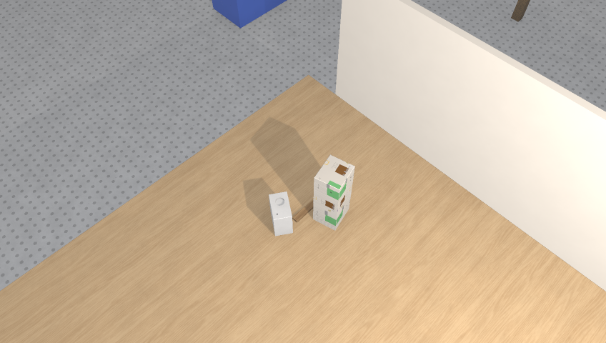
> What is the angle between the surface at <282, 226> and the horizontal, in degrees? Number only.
90
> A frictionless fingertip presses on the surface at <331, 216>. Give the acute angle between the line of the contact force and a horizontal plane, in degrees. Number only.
0
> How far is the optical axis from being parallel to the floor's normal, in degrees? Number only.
34
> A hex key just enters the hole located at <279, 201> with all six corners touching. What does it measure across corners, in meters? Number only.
0.02
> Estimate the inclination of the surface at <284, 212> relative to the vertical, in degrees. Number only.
90
